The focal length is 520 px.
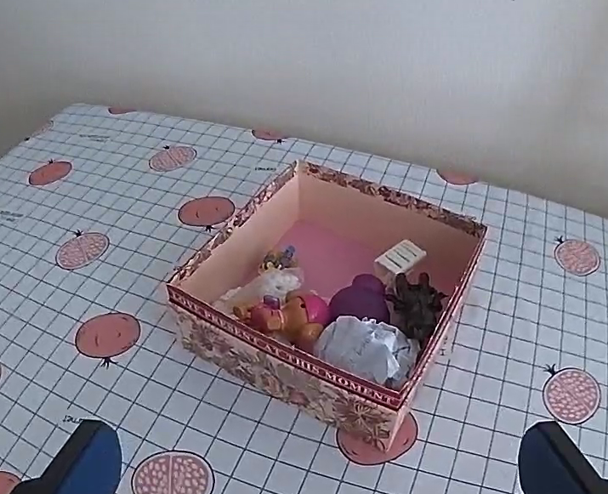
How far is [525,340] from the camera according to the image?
19.94 inches

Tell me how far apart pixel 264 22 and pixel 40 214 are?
432 millimetres

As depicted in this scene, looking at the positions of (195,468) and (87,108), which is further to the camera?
(87,108)

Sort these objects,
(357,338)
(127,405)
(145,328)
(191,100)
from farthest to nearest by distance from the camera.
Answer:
(191,100) → (145,328) → (127,405) → (357,338)

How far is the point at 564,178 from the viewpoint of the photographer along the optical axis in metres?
0.707

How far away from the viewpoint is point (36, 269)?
0.585 meters

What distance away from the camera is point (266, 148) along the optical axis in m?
0.765

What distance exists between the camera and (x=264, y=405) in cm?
45.6

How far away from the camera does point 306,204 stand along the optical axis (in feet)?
2.025

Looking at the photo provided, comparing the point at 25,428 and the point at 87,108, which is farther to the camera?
the point at 87,108

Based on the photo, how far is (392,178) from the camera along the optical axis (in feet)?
2.341

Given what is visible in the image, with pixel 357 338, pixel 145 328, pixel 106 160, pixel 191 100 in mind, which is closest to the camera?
pixel 357 338

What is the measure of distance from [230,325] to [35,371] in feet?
0.763

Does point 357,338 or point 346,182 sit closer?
point 357,338

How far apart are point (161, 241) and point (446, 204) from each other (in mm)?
367

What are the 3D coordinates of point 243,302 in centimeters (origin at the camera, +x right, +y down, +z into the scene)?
(-5.7, 5.2, 48.8)

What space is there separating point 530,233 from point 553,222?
0.163ft

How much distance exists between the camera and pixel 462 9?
624 mm

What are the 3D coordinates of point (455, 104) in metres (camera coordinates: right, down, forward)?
(0.216, -0.208, 0.713)

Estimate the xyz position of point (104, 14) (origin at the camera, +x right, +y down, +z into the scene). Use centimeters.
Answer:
(-36.3, -42.7, 83.7)

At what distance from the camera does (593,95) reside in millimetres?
616

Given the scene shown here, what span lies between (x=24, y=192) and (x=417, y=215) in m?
0.568

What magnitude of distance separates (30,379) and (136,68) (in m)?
0.624
